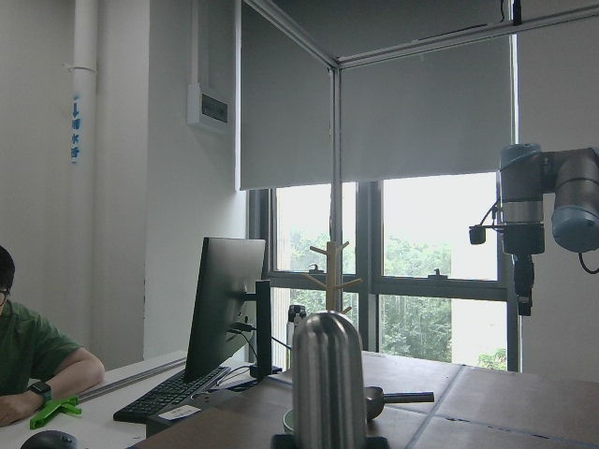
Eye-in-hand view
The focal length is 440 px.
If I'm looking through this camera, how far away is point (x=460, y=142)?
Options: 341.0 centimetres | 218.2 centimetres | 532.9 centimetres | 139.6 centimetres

218.2 centimetres

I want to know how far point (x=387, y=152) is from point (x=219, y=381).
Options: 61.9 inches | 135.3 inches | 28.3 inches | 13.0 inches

61.9 inches

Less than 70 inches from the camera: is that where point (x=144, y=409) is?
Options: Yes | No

Yes

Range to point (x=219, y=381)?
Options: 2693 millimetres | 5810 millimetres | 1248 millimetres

1248 millimetres

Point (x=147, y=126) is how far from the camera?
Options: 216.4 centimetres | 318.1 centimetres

216.4 centimetres

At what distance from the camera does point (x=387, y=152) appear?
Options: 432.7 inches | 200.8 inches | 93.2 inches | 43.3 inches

93.2 inches

